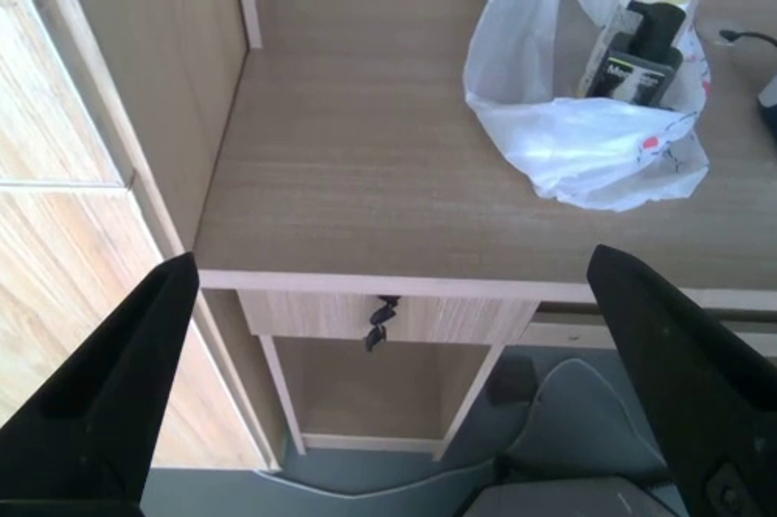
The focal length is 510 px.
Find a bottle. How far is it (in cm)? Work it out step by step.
Location: (642, 61)
Endpoints: (612, 41), (677, 72)
Size in the image = √((677 - 612)² + (72 - 41)²) = 72 px
Real size ≈ 6.1 cm
Depth = focal length · real size / size in the image = 510 · 6.1 / 72 = 43.2 cm
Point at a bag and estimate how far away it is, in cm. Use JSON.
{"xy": [608, 154], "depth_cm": 43.6}
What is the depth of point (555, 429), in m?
1.098
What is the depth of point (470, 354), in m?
0.742
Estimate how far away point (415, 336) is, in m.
0.554
